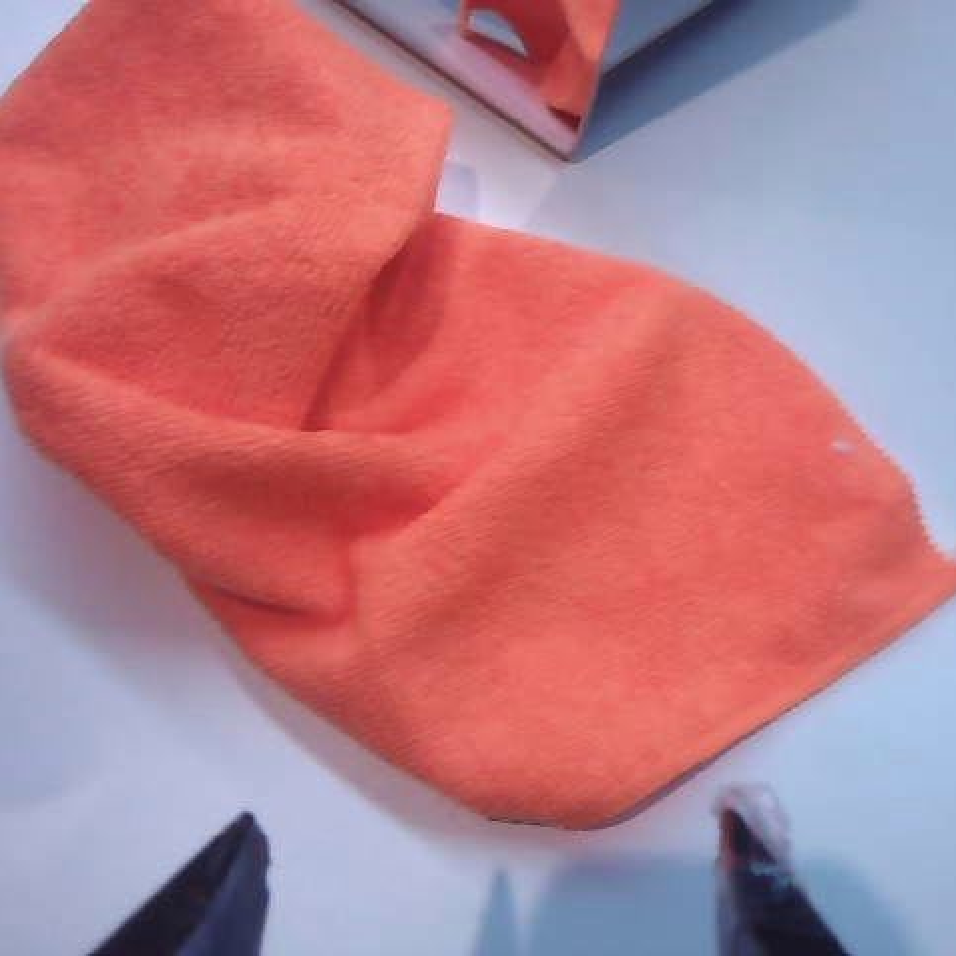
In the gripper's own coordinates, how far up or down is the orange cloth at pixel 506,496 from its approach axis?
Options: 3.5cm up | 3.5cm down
3.5cm down
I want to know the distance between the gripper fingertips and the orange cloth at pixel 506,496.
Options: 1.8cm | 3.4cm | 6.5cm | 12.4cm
12.4cm
